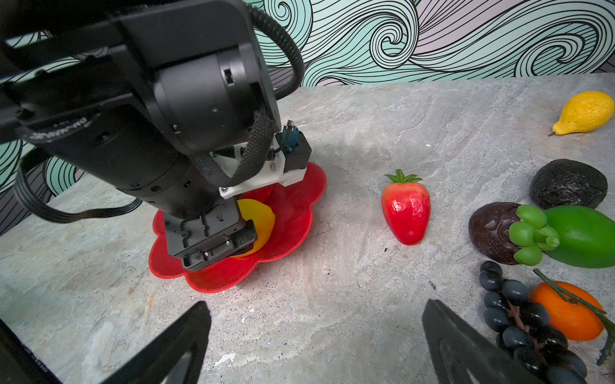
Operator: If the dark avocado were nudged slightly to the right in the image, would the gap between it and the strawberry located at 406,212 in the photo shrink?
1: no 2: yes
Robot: 1
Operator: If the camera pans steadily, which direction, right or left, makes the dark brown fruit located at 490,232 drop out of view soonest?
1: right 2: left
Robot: 2
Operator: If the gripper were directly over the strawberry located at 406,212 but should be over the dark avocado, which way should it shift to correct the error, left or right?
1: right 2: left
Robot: 1
